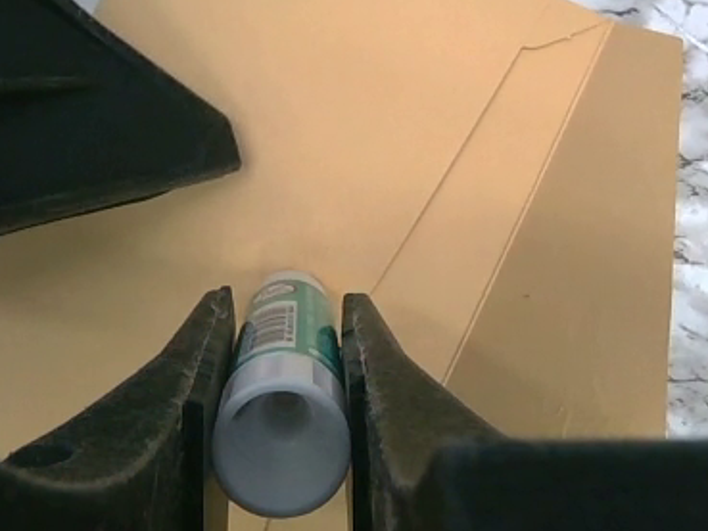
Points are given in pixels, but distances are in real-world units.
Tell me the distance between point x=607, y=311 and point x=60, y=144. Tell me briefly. ~128 mm
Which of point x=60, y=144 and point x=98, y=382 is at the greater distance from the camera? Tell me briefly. The farther one is point x=98, y=382.
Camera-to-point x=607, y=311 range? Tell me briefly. It's about 182 mm away.
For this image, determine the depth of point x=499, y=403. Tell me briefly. It's 183 mm away.
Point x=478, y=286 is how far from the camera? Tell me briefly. 179 mm.
